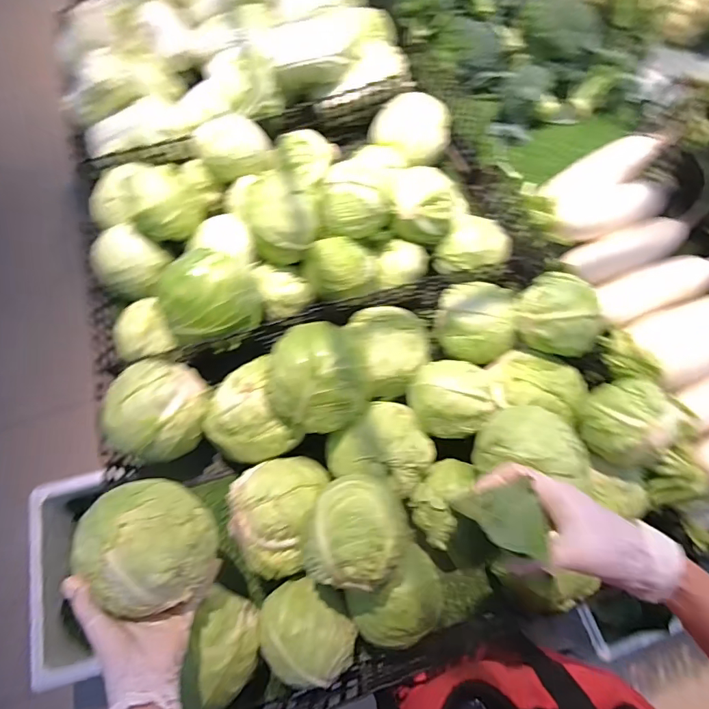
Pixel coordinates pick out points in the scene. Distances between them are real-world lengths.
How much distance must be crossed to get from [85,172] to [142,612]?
796mm

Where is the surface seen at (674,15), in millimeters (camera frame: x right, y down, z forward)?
(734, -778, 1018)

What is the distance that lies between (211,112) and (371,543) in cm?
84.8

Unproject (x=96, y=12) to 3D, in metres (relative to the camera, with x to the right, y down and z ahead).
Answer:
(-0.538, -0.714, 0.927)

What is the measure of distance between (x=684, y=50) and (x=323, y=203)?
947 millimetres

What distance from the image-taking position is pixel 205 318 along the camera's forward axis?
2.211 ft

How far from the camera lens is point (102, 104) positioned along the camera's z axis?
871mm

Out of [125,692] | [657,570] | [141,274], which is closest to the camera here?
[657,570]

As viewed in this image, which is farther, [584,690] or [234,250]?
[234,250]

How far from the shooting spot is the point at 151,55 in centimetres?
93.8

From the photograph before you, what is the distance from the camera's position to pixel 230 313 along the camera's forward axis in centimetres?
67.7

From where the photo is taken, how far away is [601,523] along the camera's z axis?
0.340 meters

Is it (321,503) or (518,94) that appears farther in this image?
(518,94)

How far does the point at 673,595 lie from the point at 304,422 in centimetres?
40.2

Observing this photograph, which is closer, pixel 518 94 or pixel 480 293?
pixel 480 293

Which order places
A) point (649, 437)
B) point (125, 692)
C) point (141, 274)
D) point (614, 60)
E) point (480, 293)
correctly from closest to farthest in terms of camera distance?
point (125, 692), point (649, 437), point (480, 293), point (141, 274), point (614, 60)

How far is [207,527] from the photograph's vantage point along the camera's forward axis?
49.7 cm

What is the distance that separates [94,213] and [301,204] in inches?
16.93

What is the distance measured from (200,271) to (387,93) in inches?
22.24

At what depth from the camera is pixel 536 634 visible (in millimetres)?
1394

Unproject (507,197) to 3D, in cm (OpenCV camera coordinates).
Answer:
(26.3, -27.0, 76.2)

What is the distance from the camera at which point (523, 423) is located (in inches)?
20.37

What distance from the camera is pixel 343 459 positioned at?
0.599 meters
